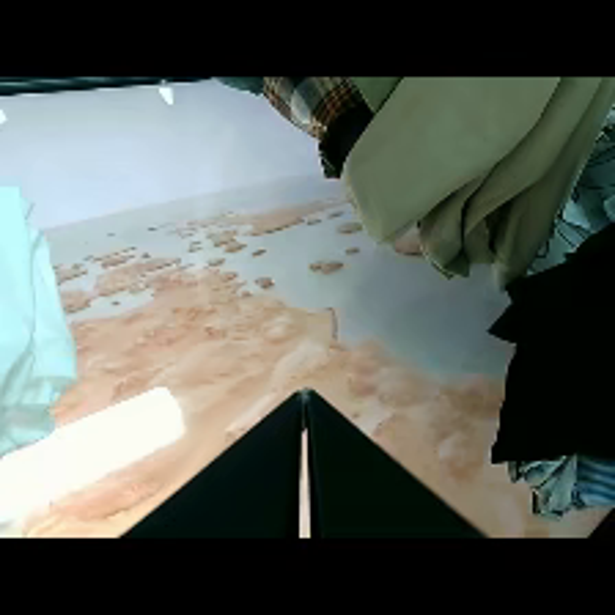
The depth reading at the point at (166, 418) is 0.749 m.
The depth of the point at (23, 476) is 0.642 m.
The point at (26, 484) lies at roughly 0.638 m from the camera.
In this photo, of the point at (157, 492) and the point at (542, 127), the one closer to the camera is the point at (157, 492).
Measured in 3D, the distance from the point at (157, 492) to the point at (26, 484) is 0.128 m.
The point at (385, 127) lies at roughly 0.874 m from the camera.
